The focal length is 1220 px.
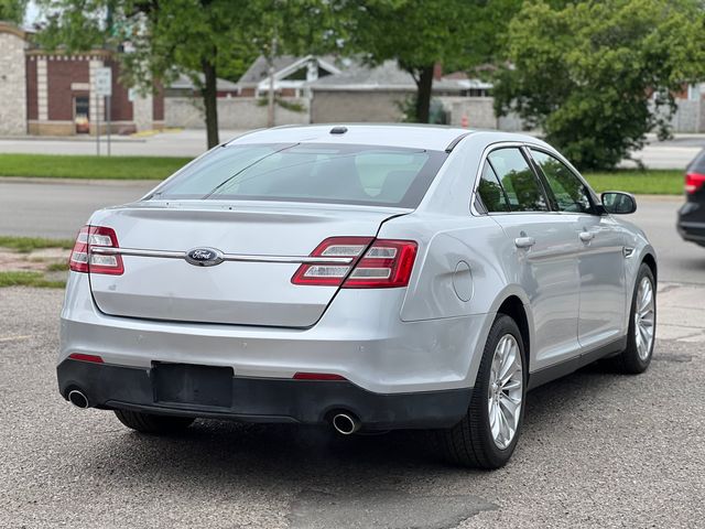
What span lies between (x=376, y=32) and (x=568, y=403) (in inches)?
1051

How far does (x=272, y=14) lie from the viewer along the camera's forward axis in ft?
95.6

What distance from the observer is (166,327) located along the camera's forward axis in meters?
5.14

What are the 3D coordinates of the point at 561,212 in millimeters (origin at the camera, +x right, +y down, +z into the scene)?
(1173, -294, 6863)

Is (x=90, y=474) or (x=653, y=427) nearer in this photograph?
(x=90, y=474)

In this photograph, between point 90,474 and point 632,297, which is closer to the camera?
point 90,474

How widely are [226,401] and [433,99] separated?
63.6 m

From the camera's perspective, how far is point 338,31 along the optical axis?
3039cm

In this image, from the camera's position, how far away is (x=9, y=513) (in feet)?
16.2

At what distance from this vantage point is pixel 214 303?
200 inches

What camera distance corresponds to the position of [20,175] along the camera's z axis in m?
28.6

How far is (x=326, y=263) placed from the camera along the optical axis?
4977 millimetres

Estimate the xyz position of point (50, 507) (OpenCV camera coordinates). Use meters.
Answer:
(-1.24, 1.00, 5.03)

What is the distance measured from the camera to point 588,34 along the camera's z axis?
29672 millimetres

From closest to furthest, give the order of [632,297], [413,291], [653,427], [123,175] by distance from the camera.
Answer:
1. [413,291]
2. [653,427]
3. [632,297]
4. [123,175]

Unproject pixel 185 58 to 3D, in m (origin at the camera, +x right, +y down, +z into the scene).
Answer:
(-4.42, -5.44, 32.31)

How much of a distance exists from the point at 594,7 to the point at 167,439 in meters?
25.8

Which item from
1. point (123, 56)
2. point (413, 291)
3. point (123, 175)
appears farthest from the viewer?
point (123, 56)

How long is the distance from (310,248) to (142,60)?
31.6m

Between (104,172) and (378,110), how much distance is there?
1948 inches

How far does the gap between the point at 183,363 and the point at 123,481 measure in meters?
0.71

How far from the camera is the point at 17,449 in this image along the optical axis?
5.96 meters

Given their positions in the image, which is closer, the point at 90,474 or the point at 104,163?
the point at 90,474
